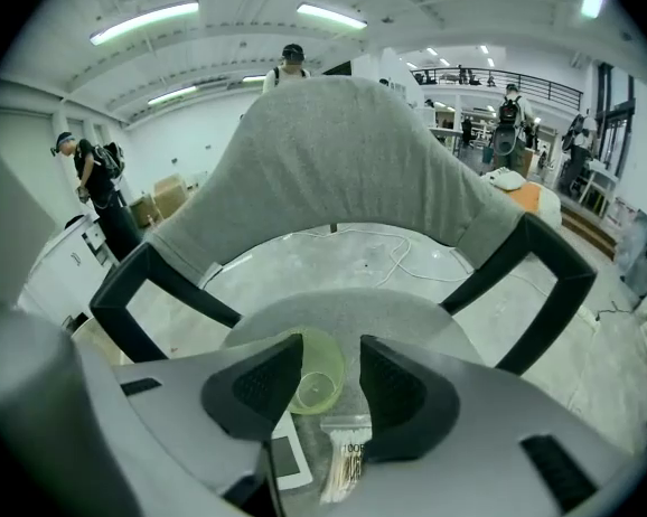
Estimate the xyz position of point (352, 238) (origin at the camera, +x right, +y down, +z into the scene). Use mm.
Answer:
(205, -140, 1202)

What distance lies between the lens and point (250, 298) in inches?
35.52

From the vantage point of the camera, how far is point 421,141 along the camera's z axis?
205mm

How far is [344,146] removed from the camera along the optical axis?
0.812ft

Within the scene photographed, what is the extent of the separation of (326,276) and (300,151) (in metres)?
0.76

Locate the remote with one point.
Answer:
(284,459)

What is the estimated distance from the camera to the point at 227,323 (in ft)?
1.03

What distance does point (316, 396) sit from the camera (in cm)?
18.5

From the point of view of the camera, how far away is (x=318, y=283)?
924 millimetres

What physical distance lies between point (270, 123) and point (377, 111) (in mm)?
175

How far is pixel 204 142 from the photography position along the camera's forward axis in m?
4.07

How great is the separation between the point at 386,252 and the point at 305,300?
2.807ft

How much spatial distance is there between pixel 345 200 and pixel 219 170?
219mm

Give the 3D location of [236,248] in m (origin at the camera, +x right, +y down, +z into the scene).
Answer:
(-0.154, -0.016, 0.284)

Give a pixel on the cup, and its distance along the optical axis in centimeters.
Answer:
(313,374), 20.8 centimeters

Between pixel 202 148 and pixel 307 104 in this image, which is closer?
pixel 307 104

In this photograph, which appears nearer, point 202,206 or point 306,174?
point 202,206

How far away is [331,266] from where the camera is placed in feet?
3.32

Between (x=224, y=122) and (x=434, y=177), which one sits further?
(x=224, y=122)
